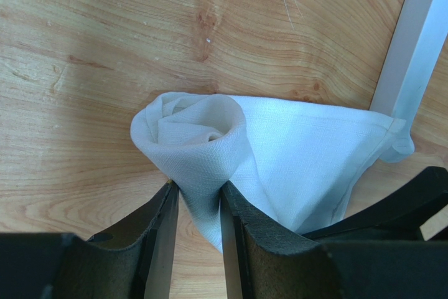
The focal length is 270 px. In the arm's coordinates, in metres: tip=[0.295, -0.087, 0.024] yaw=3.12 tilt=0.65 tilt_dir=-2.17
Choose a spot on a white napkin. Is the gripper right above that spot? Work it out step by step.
White napkin: pixel (293, 149)
Going straight down, the gripper lands at: (198, 185)
Gap right in the image ≈ 0.082 m
Gap up in the image ≈ 0.005 m
Image right, in the arm's axes = (cos(yaw), sin(yaw)) = (cos(3.12), sin(3.12)) = (-1.000, 0.022)
Image up, in the arm's axes = (-sin(yaw), cos(yaw)) = (-0.022, -1.000)
Move = gap right × image right + gap up × image up = 0.082 × (-1.000, 0.022) + 0.005 × (-0.022, -1.000) = (-0.082, -0.003) m
New position = tip + move = (0.295, -0.087) + (-0.082, -0.003) = (0.213, -0.090) m
Distance to move = √((-0.082)² + (-0.003)²) = 0.082 m
Lined up (within 0.02 m)? 0.082 ≥ 0.02, so no
